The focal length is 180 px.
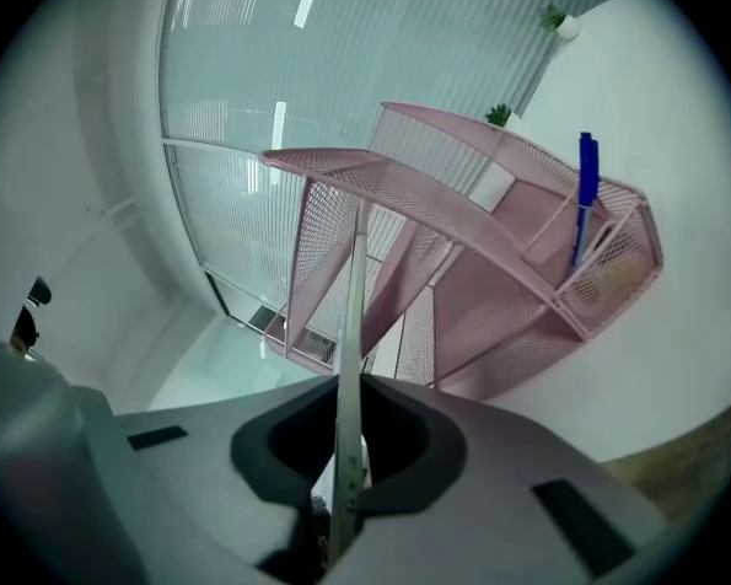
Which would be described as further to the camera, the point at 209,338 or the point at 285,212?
the point at 209,338

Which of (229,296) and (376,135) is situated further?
(229,296)

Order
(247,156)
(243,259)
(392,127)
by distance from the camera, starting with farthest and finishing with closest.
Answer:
(243,259), (247,156), (392,127)

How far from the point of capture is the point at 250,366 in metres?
1.741

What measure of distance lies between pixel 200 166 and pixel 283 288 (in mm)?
861

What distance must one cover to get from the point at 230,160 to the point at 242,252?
576mm

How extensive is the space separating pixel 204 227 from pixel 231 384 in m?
1.577

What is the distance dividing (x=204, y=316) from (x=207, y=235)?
55.77 inches

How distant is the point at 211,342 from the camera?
1736 millimetres

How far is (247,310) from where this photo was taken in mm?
2212

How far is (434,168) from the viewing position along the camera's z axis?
47.3cm

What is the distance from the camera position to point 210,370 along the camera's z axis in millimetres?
1579

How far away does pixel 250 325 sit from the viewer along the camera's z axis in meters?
2.004

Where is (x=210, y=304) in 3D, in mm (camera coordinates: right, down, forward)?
(-1831, 153, 1803)

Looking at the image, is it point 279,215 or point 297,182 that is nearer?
point 297,182

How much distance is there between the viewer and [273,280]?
112.7 cm

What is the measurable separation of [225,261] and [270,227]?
0.676 meters

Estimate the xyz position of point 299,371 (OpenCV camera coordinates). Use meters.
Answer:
(-0.715, 0.869, 1.869)

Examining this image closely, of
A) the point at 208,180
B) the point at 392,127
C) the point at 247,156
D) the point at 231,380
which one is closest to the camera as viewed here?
the point at 392,127

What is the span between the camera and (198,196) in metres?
0.778

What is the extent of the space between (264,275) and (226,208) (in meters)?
0.480

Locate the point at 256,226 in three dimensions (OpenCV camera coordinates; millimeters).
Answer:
(-563, -338, 836)

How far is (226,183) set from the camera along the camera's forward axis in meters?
0.683
